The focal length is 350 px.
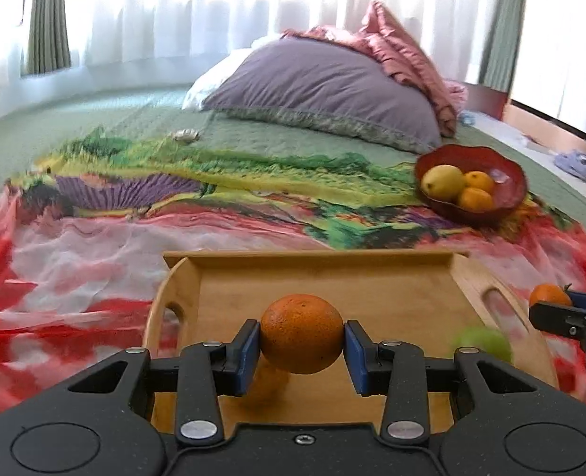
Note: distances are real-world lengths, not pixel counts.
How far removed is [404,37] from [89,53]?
1.393 meters

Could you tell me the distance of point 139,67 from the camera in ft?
4.581

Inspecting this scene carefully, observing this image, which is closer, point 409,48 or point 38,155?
point 38,155

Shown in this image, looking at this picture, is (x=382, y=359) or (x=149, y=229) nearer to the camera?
(x=382, y=359)

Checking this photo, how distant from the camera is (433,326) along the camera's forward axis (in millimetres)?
334

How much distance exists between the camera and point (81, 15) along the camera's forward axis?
1.176 m

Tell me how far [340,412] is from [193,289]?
0.611ft

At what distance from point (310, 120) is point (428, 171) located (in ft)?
1.389

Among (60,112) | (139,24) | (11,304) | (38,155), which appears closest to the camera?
(11,304)

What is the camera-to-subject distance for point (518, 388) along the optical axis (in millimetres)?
71

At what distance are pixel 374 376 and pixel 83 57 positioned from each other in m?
1.827

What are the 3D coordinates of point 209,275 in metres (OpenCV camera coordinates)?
(-0.090, 0.040, 0.373)

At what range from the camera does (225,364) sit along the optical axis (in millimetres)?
99

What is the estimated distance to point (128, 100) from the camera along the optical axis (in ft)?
3.894

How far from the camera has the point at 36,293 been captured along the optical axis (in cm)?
30.8

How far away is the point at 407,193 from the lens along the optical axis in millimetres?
597

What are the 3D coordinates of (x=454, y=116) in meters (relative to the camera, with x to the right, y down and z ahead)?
(0.501, -0.382, 0.974)

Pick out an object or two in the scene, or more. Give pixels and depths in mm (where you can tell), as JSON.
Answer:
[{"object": "big round orange", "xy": [301, 332], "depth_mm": 128}, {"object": "soft purple pillow", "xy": [325, 86], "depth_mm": 891}, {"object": "apple", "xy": [483, 344]}, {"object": "tray", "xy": [306, 262], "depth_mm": 395}]
